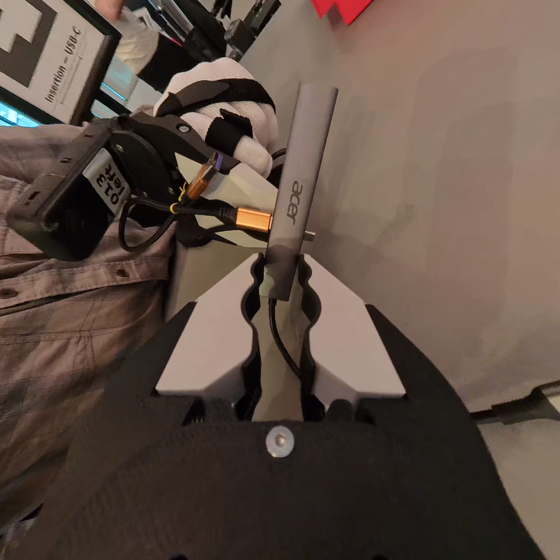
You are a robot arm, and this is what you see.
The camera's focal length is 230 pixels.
Pixel column 547, row 369 is at a depth of 8.8 cm.
Subtracting the depth of pixel column 544, row 87 from that of pixel column 166, row 176 gives 5.1 cm.
From the camera's viewpoint, the farther of pixel column 285, row 27 and pixel column 358, row 437 is pixel column 285, row 27.
The camera is separated from pixel column 152, row 128 by 14.3 cm.
Pixel column 349, row 64 appears at a camera distance of 22.8 cm.
